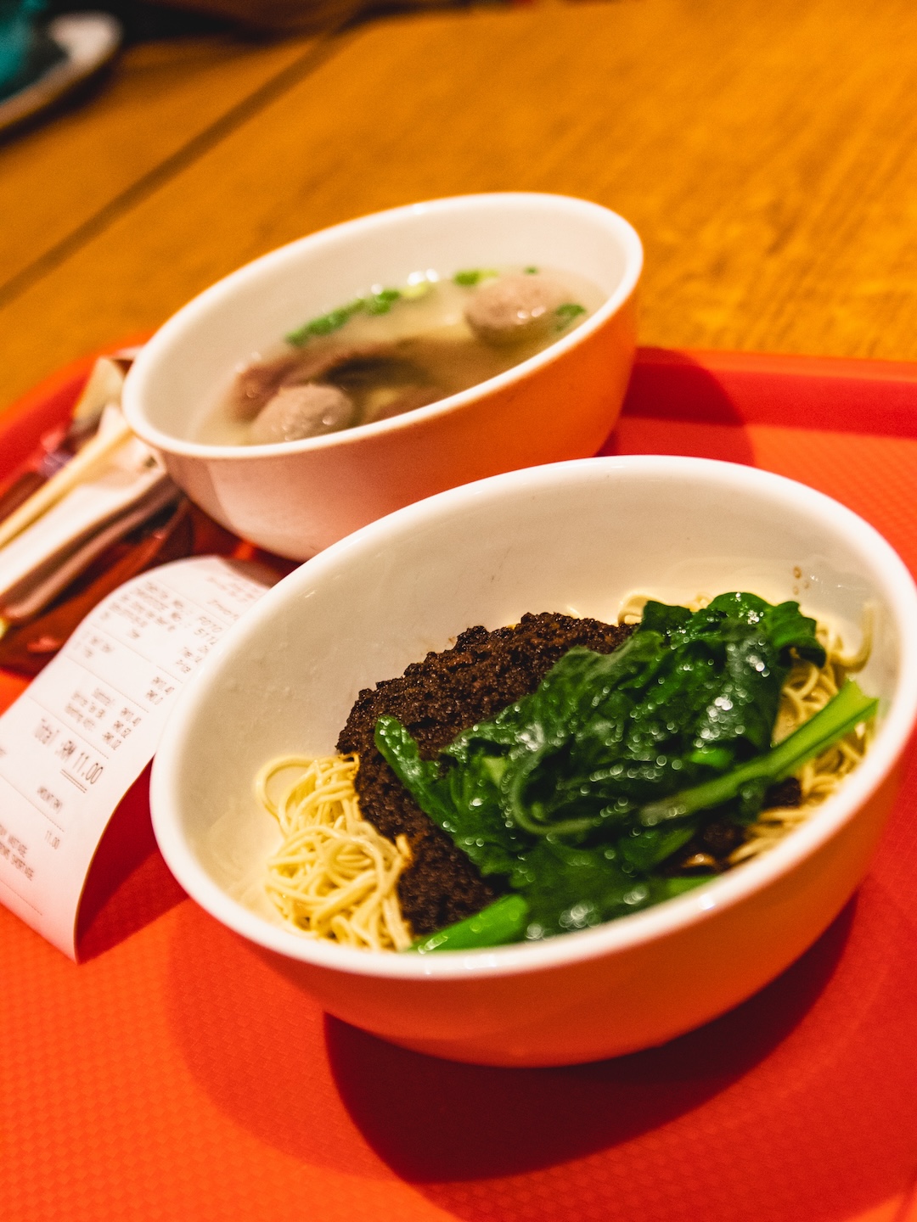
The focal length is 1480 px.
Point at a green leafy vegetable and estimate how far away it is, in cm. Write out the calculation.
Location: (625, 758)
Edge pixels: (456, 842), (823, 652)
Span in the image = √((823 - 456)² + (842 - 652)²) = 413 px
Actual span ≈ 8.1 cm
Depth = focal length × actual span / span in the image = 1480 × 8.1 / 413 = 29.0 cm
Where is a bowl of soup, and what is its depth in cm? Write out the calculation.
Location: (391, 361)
Edge pixels: (153, 446), (637, 277)
Span in the image = √((637 - 153)² + (446 - 277)²) = 513 px
Actual span ≈ 14.3 cm
Depth = focal length × actual span / span in the image = 1480 × 14.3 / 513 = 41.3 cm
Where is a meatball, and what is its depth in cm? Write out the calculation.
Location: (514, 308)
Edge pixels: (466, 321), (567, 294)
Span in the image = √((567 - 466)² + (321 - 294)²) = 105 px
Actual span ≈ 2.9 cm
Depth = focal length × actual span / span in the image = 1480 × 2.9 / 105 = 40.9 cm
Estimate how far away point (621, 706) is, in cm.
29.1
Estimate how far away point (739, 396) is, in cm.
40.2
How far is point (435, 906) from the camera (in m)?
0.286
